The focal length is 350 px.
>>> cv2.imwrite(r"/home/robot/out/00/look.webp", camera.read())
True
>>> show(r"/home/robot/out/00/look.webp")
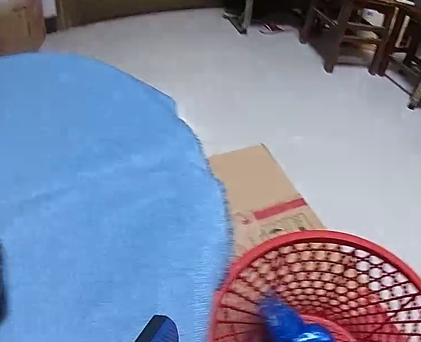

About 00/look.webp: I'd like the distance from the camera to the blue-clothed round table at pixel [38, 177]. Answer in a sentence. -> The depth of the blue-clothed round table at pixel [38, 177] is 0.357 m.
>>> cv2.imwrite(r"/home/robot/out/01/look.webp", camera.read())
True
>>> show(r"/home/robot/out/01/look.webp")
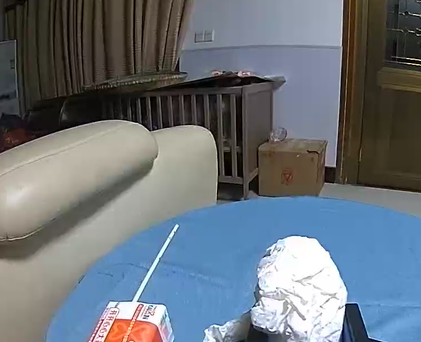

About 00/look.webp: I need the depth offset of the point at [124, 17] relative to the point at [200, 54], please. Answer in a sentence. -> Measured from the camera, the point at [124, 17] sits behind the point at [200, 54] by 0.509 m.
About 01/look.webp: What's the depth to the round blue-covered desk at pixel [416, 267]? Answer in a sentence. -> The round blue-covered desk at pixel [416, 267] has a depth from the camera of 0.557 m.
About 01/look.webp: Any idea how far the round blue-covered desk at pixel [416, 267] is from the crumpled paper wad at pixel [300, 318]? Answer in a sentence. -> The vector from the round blue-covered desk at pixel [416, 267] to the crumpled paper wad at pixel [300, 318] has a length of 0.606 m.
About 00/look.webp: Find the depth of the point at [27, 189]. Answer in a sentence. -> The image puts the point at [27, 189] at a depth of 0.346 m.
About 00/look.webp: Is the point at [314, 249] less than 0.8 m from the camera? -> yes
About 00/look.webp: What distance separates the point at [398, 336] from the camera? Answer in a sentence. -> The image puts the point at [398, 336] at a depth of 0.313 m.
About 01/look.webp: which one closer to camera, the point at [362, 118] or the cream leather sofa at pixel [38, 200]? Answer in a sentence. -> Looking at the point at [362, 118] and the cream leather sofa at pixel [38, 200], what sits nearer the lens is the cream leather sofa at pixel [38, 200].
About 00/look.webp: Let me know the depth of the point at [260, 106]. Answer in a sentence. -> Relative to the camera, the point at [260, 106] sits at a depth of 1.550 m.
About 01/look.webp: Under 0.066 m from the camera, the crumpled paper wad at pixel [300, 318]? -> no
